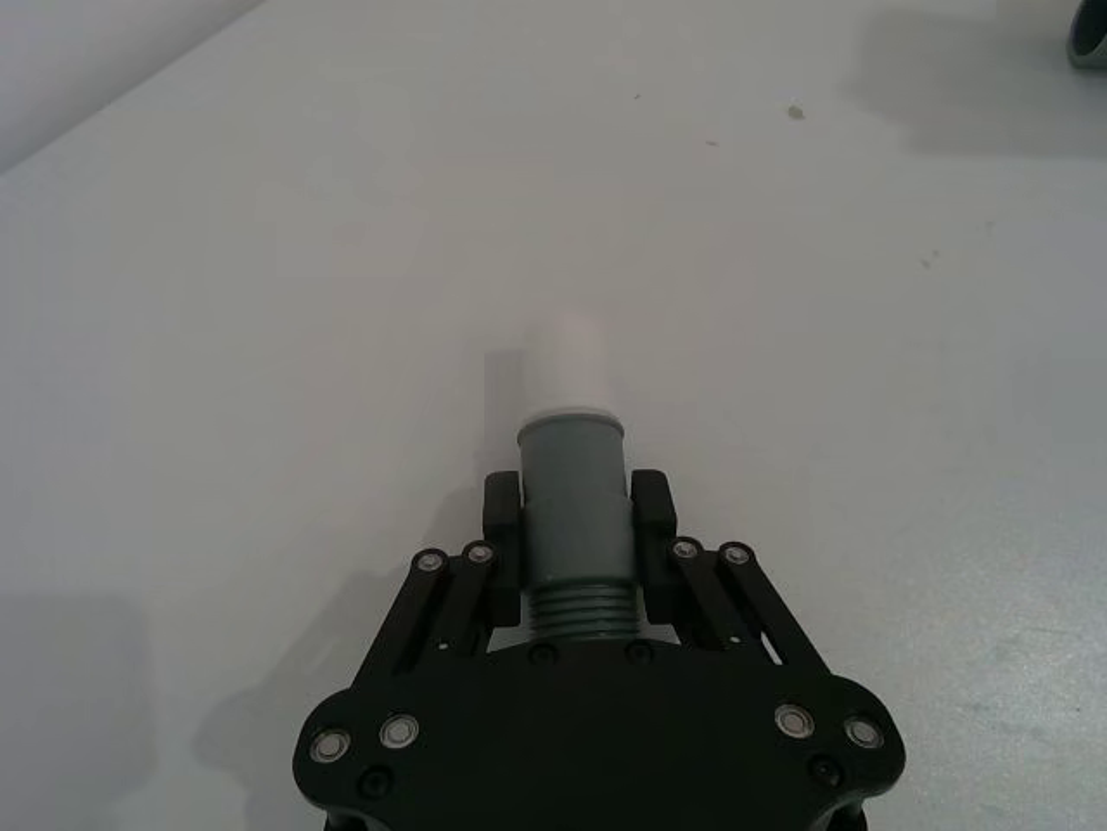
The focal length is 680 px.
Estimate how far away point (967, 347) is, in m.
0.194
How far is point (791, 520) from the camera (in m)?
0.174
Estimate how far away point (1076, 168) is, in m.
0.219
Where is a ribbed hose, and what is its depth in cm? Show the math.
Position in the image: (594, 610)
Edges: (531, 611), (635, 611)
Size in pixels = 635 - 531 = 104 px
Real size ~ 2.2 cm
Distance = focal length * real size / size in pixels = 680 * 2.2 / 104 = 14.4 cm
